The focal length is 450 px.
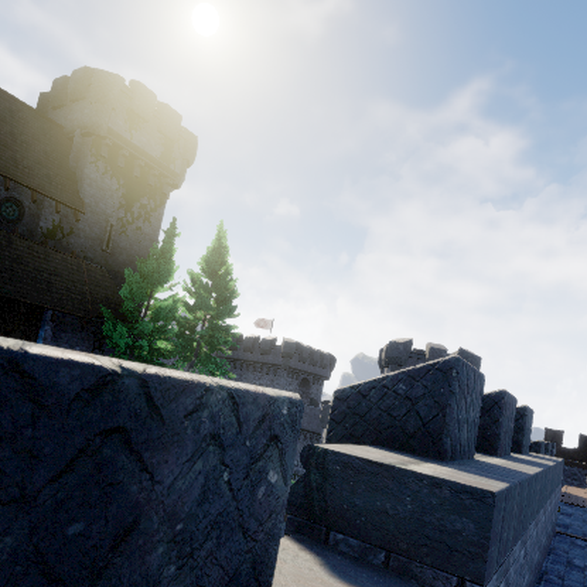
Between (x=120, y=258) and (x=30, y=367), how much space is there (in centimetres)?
2971

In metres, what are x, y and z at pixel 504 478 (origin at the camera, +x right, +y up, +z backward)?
(1.63, -1.45, -3.41)

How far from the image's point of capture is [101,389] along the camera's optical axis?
3.59ft

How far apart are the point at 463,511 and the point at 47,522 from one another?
2.42 m

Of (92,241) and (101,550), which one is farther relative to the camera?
(92,241)

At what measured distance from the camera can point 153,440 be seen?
123cm

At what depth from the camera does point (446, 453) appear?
159 inches

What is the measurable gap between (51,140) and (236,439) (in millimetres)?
30621

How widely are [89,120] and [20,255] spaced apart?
9727mm

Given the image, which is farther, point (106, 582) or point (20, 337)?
point (20, 337)

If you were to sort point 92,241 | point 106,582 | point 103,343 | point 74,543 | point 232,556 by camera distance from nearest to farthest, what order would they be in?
point 74,543, point 106,582, point 232,556, point 103,343, point 92,241

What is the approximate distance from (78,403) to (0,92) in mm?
31204

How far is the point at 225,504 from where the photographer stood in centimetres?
149

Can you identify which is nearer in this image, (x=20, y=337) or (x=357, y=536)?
(x=357, y=536)

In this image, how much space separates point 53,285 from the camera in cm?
2226

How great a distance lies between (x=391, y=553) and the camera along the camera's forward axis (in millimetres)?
2754

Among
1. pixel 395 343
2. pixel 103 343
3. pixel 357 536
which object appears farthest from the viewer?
pixel 395 343

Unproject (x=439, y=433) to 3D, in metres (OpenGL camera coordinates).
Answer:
(1.34, -1.31, -4.09)

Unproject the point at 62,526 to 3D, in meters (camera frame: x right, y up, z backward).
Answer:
(-0.55, -0.56, -1.01)

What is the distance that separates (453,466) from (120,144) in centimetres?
2903

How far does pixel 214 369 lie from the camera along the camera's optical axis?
2583 centimetres

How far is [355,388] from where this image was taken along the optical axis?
4648mm

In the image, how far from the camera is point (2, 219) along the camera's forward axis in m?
22.9
